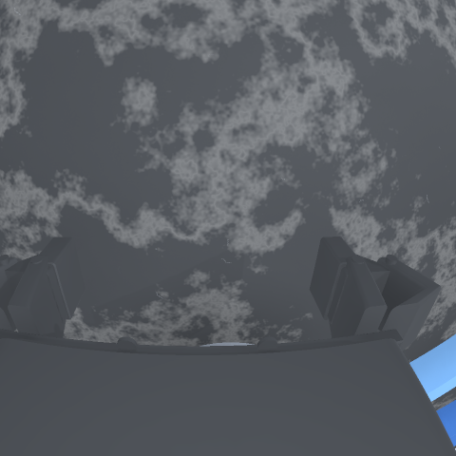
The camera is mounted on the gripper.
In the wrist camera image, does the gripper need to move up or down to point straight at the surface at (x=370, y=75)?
up

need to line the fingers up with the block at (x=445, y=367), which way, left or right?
right

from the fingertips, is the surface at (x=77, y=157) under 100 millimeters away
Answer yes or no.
Yes

